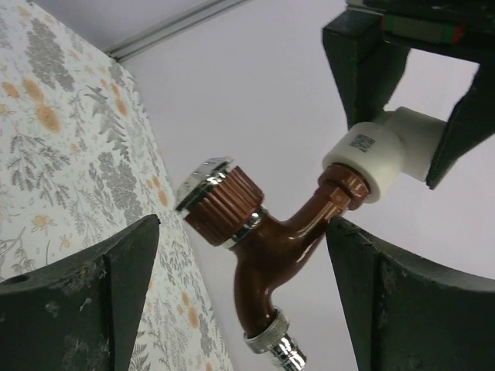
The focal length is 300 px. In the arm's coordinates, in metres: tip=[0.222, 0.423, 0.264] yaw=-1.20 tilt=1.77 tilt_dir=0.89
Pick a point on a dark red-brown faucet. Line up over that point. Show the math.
Dark red-brown faucet: pixel (219, 200)
Spot straight below the gripper: (241, 222)
Gap right in the picture: about -0.021 m
Gap up in the picture: about -0.018 m (measured in the arm's xy plane; from this camera angle, the point appears above the landing spot)
Picture right, in the arm's axes = (cos(yaw), sin(yaw)) = (cos(-1.20), sin(-1.20)) = (0.362, -0.932)
Picture up, in the arm's axes = (-sin(yaw), cos(yaw)) = (0.932, 0.362)
Move = gap right * picture right + gap up * picture up = -0.021 * (0.362, -0.932) + (-0.018) * (0.932, 0.362) = (-0.024, 0.013) m
New position = tip + move = (0.222, 0.423) + (-0.024, 0.013) = (0.198, 0.436) m
Distance to move = sqrt((-0.024)^2 + 0.013^2) = 0.027 m
Lined up already (within 0.02 m)? 0.027 >= 0.02, so no
